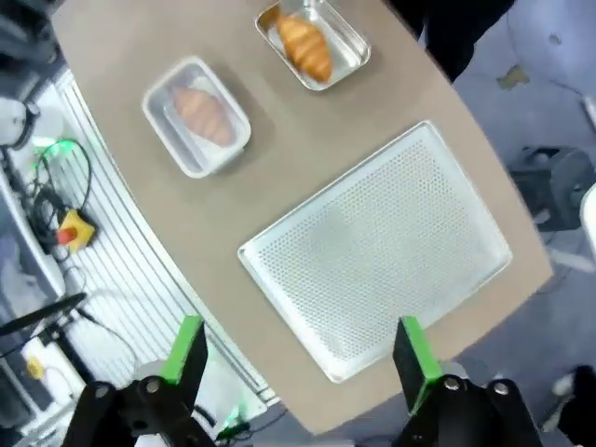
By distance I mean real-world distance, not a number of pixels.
### Please estimate how far the point at (542, 237) lies from the point at (491, 82). Reply in plain English.
Going straight from the point at (542, 237) to the point at (491, 82) covers 80.5 cm.

### So how far away from us is the point at (491, 82) in this picture? Reply in plain English.
The camera sees the point at (491, 82) at a depth of 135.4 cm.

### The point at (141, 115) — depth? Reply in plain English.
From where the picture was taken, the point at (141, 115) is about 57.7 cm away.

